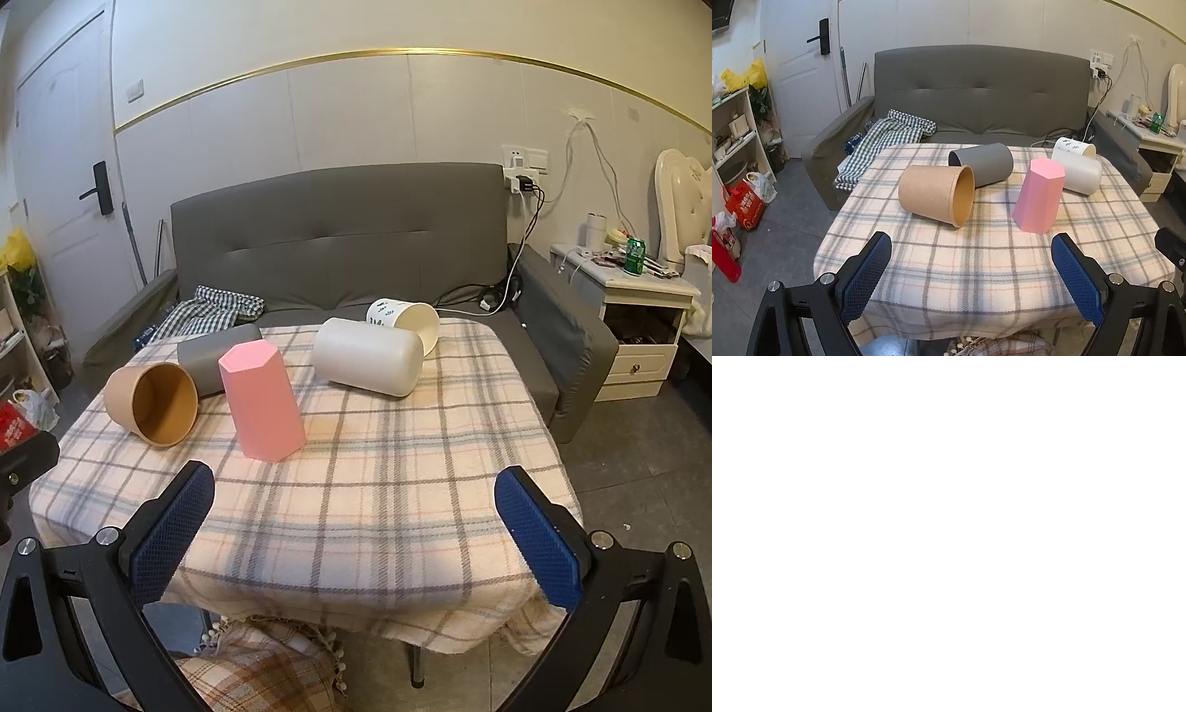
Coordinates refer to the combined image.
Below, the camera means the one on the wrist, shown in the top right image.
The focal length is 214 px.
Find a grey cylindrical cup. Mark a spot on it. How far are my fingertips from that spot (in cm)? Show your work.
Where the fingertips would meet: at (970, 231), depth ≈ 13.1 cm
Grey cylindrical cup: at (982, 164), depth ≈ 35.1 cm
Ahead = object depth - fingertip depth = 35.1 - 13.1 = 22.0 cm
Right of the fingertips ≈ 1.9 cm
Down from the fingertips ≈ -5.2 cm
Straight-line distance = √(ahead² + right² + down²) = √(22.0² + 1.9² + (-5.2)²) = 22.7 cm
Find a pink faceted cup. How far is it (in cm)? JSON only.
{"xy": [1038, 200], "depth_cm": 27.1}
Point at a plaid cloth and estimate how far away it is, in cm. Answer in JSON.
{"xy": [979, 270], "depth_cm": 24.7}
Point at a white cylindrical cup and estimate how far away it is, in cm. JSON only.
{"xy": [1077, 171], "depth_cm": 34.6}
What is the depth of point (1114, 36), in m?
0.833
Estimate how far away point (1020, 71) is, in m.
0.941
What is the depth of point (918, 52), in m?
0.930
